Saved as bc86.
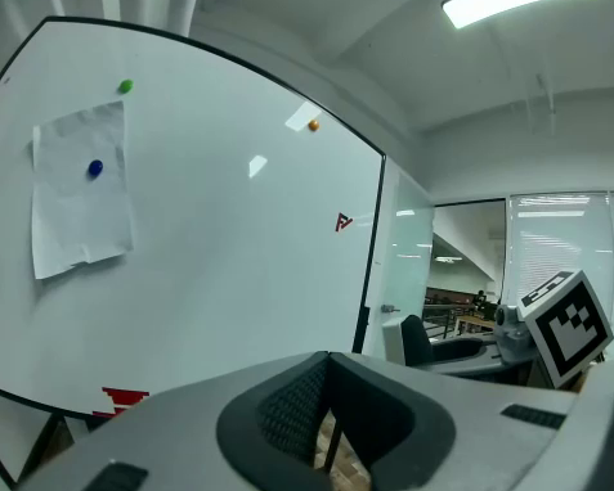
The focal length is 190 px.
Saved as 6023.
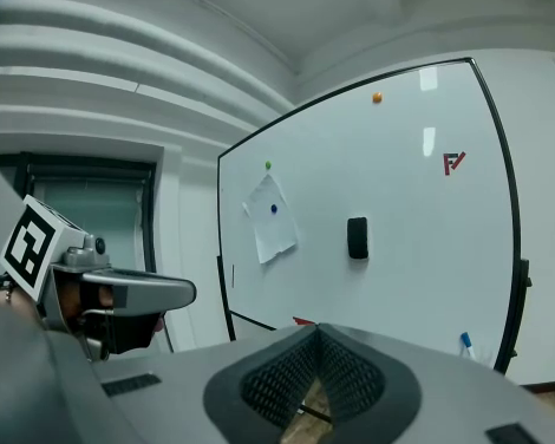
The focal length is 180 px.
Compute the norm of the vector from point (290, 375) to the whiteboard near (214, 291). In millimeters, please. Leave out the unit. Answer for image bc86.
363
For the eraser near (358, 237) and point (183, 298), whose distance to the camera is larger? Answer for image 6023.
eraser near (358, 237)
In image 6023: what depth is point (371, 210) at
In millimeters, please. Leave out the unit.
445
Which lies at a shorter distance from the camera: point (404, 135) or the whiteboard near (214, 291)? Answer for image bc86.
whiteboard near (214, 291)
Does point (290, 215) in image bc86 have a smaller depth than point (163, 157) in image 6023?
yep
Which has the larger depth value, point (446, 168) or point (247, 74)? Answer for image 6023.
point (247, 74)
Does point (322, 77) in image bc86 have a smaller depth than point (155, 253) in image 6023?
nope
